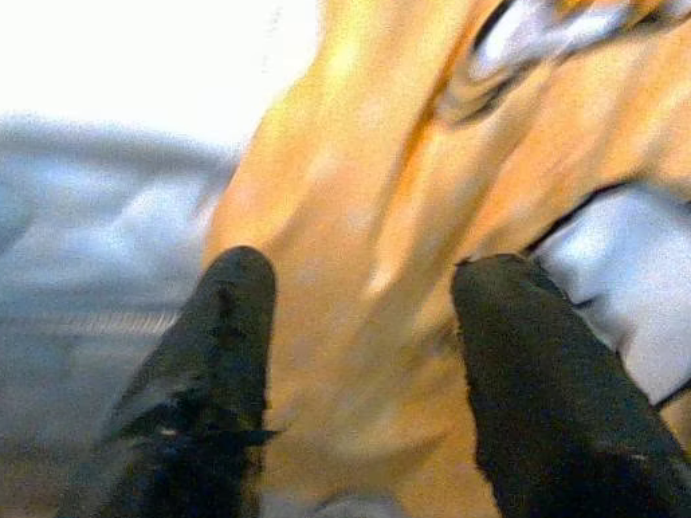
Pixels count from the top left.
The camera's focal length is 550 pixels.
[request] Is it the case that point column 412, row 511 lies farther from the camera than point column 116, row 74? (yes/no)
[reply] Yes.
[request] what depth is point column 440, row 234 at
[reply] 23.8 cm.
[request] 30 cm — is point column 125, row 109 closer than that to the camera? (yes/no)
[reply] Yes.
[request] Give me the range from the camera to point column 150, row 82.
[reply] 25.6 cm.
